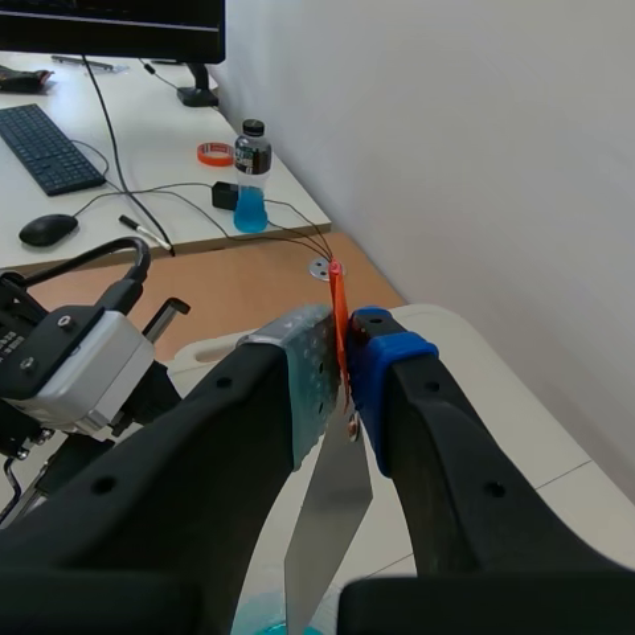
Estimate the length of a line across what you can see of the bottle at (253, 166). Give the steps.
True size ≈ 22.2 cm
Endpoints: (253, 119), (253, 232)
Size in pixels = 232 − 119 = 113 px
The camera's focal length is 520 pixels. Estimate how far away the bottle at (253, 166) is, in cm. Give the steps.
Depth = focal length × true size / size in pixels = 520 × 22.2 / 113 = 102.2 cm
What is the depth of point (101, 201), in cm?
102.4
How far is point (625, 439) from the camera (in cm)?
66.8
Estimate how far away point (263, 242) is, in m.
1.050
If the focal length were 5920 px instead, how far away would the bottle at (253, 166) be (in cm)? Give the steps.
Depth = focal length × true size / size in pixels = 5920 × 22.2 / 113 = 1163.0 cm
